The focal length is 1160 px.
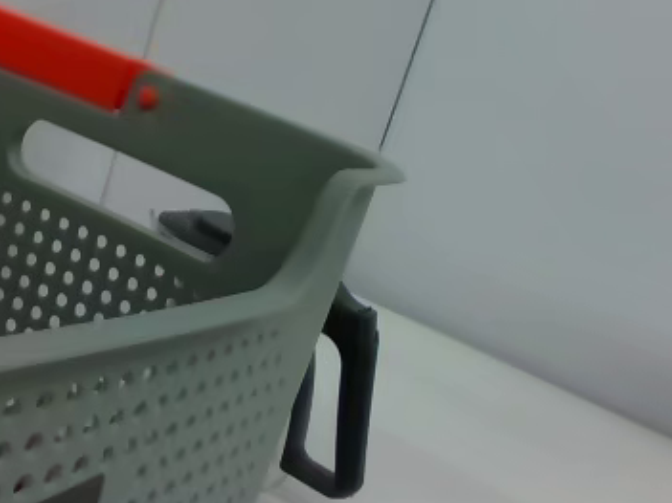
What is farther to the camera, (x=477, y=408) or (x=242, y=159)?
(x=477, y=408)

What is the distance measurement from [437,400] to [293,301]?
490 mm

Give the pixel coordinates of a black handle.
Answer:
(334, 402)

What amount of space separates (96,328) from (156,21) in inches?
17.30

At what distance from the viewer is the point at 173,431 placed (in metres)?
0.312

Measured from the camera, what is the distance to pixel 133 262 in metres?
0.458

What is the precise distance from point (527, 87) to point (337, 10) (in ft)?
0.593

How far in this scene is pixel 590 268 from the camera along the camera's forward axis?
924 mm

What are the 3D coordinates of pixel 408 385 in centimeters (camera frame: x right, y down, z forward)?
(4.9, 9.2, 81.0)

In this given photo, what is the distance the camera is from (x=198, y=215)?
1.840ft

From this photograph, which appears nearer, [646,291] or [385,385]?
[385,385]

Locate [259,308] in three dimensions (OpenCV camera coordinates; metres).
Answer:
(-0.020, 0.015, 0.312)

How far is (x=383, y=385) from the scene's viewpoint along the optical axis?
2.595 feet

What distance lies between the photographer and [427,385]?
823mm

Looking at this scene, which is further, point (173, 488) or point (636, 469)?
point (636, 469)

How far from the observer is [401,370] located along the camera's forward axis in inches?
32.95

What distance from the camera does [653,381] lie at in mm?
910

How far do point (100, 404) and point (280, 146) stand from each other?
0.577 ft
